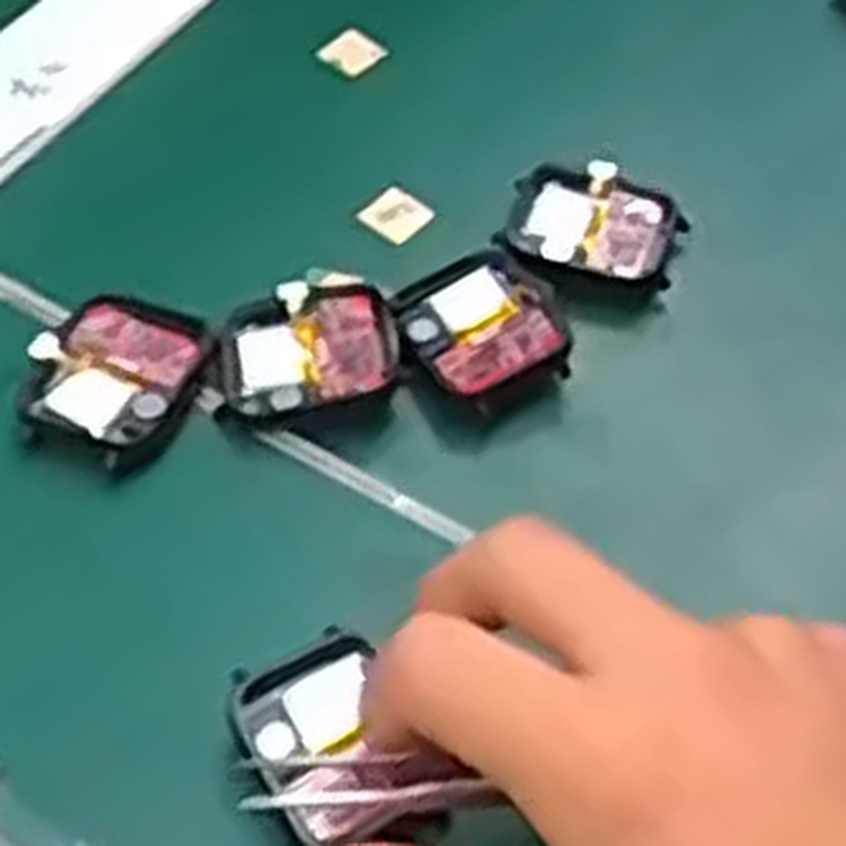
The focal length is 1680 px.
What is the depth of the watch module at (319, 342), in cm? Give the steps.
Opposite edges: (216, 355), (401, 357)
True size ~ 4.7 cm
Size in pixels = sqrt((401 - 216)**2 + (357 - 355)**2) = 185 px
Distance = focal length * true size / size in pixels = 1680 * 4.7 / 185 = 42.7 cm
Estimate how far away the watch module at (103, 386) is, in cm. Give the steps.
Opposite edges: (176, 309), (112, 477)
True size ~ 4.4 cm
Size in pixels = sqrt((176 - 112)**2 + (477 - 309)**2) = 180 px
Distance = focal length * true size / size in pixels = 1680 * 4.4 / 180 = 41.1 cm
